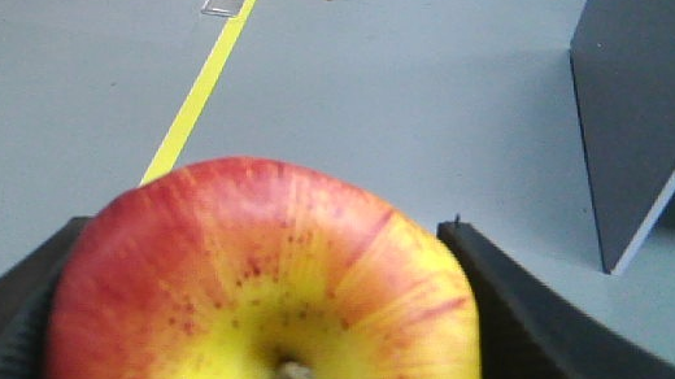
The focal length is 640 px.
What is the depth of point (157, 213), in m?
0.098
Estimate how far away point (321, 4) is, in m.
2.084
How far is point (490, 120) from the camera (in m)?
1.665
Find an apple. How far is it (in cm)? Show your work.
Position in the image: (244, 297)
Edge pixels: (55, 297), (473, 297)
Apparent span = 473 - 55 = 418 px
Real span: about 6.3 cm
Depth = focal length * real span / apparent span = 640 * 6.3 / 418 = 9.6 cm
